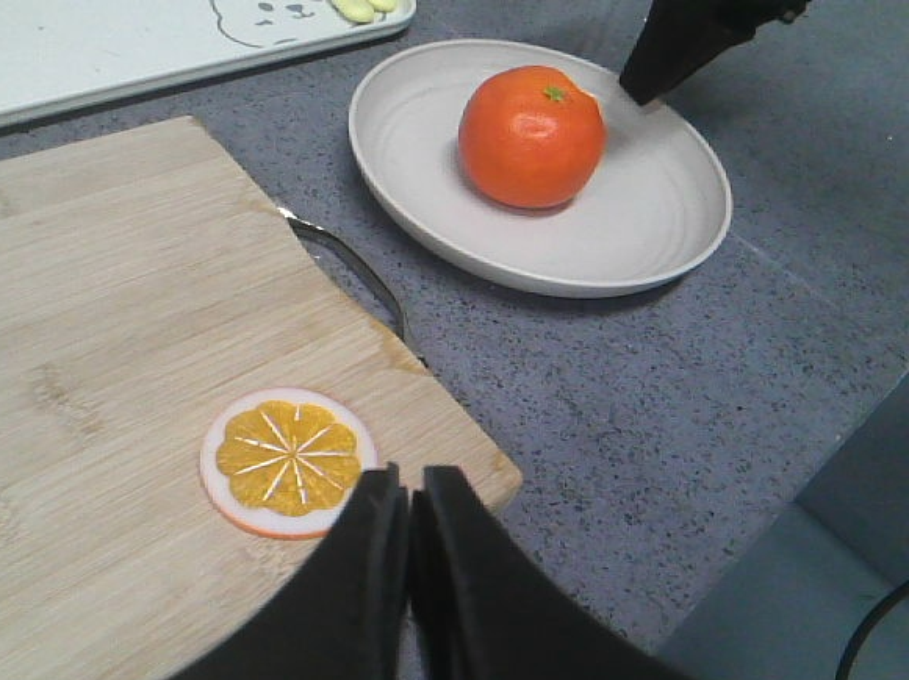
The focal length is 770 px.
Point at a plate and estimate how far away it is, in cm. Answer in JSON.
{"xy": [650, 218], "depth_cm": 41.1}
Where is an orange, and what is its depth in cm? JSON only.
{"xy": [531, 133], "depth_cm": 36.1}
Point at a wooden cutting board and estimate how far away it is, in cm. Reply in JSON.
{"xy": [107, 288], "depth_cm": 29.6}
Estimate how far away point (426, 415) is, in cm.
28.3
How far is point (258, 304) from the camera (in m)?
0.30
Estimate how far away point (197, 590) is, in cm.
22.9
